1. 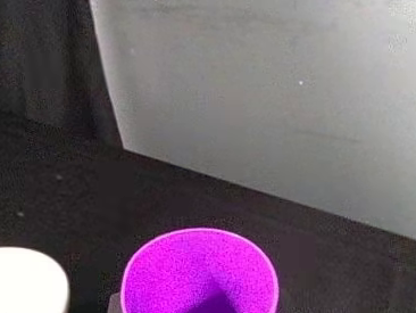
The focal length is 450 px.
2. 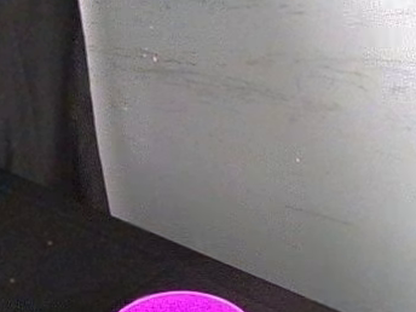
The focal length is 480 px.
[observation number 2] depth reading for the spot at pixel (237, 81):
34.0 in
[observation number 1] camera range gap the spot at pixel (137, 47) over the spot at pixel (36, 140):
10.7 in
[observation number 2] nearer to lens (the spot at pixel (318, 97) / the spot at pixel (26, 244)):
the spot at pixel (26, 244)
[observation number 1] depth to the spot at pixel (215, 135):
37.6 in
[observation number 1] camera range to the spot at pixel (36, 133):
29.2 in
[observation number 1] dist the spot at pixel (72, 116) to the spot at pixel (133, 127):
6.2 in
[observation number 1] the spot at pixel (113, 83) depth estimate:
42.9 in
